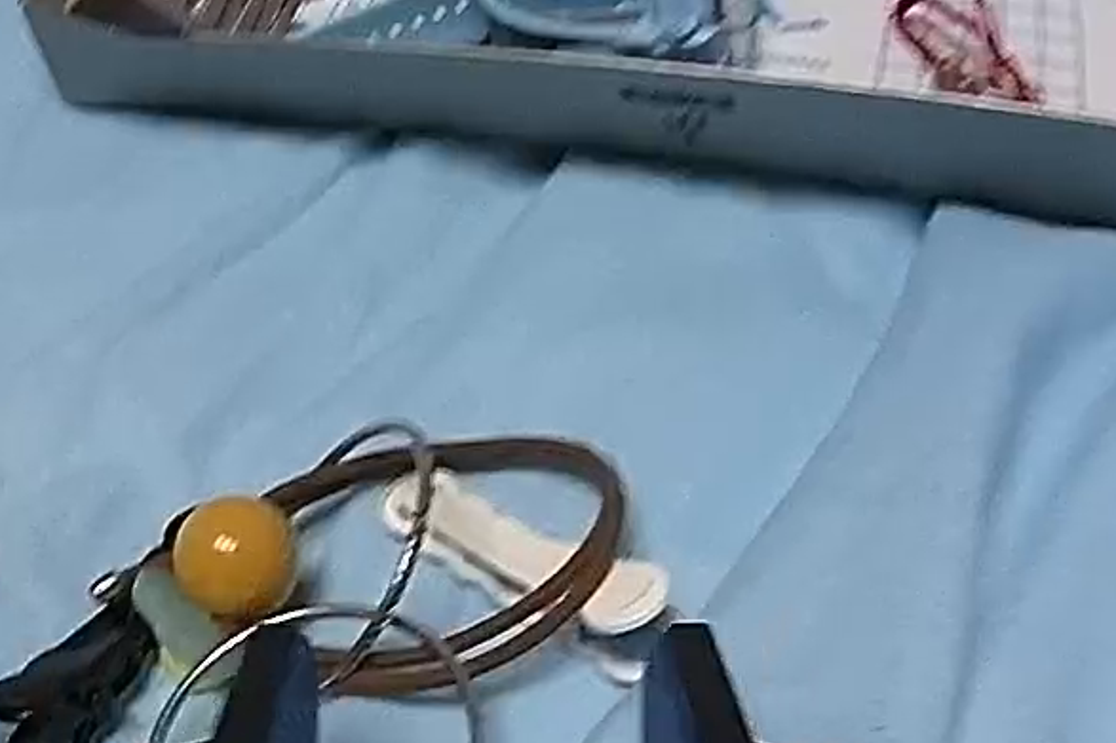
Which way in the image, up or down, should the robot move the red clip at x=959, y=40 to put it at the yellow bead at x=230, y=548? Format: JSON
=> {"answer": "down"}
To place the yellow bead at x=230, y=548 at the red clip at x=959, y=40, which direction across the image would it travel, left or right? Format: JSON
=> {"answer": "right"}
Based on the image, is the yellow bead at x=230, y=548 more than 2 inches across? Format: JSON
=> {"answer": false}
